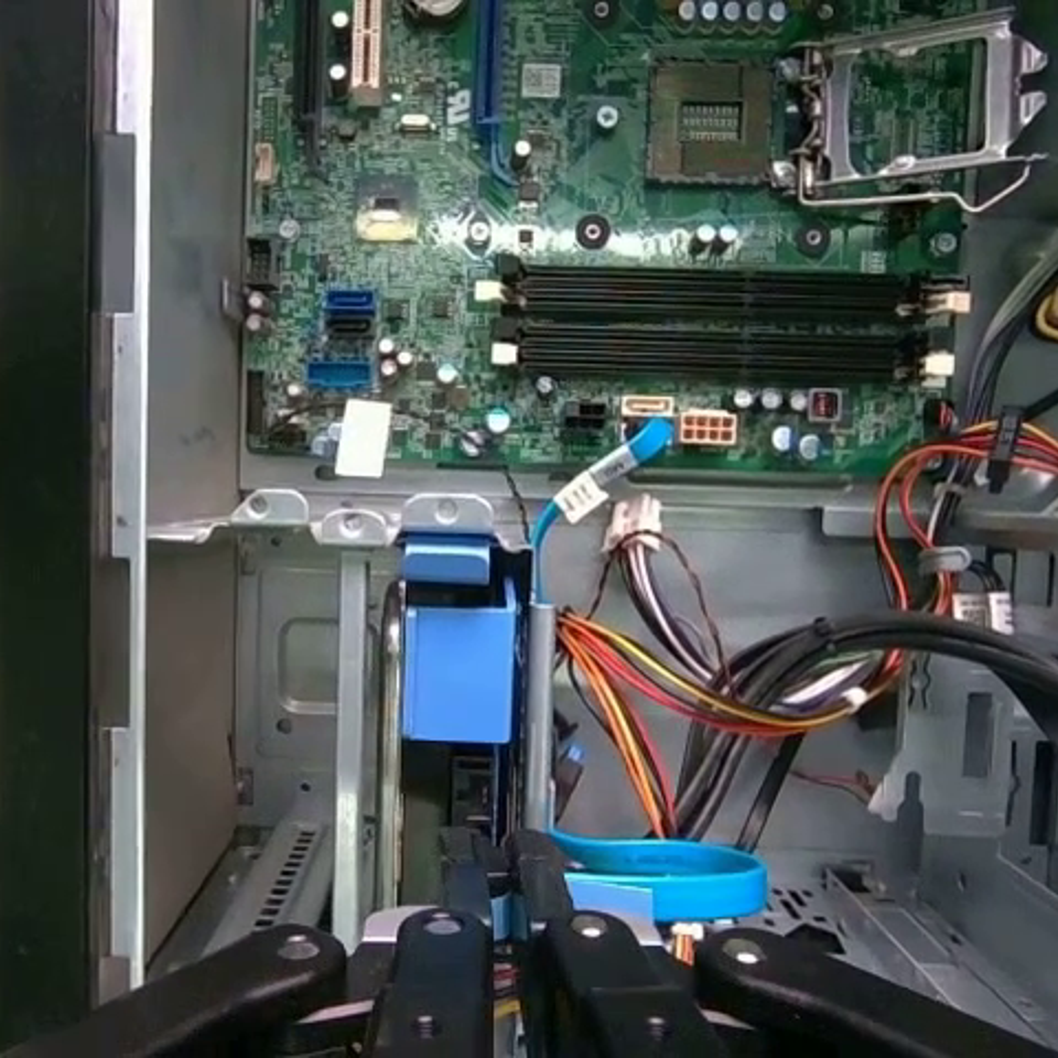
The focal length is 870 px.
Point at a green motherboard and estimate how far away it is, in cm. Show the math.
Location: (567, 159)
Endpoints: (248, 229), (960, 238)
Span in pixels = √((960 − 248)² + (238 − 229)²) = 712 px
Real span ≈ 24.4 cm
Distance from the camera = focal length × real span ÷ span in pixels = 870 × 24.4 ÷ 712 = 29.8 cm
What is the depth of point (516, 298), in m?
0.29
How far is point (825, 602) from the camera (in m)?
0.32
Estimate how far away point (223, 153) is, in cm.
28.1
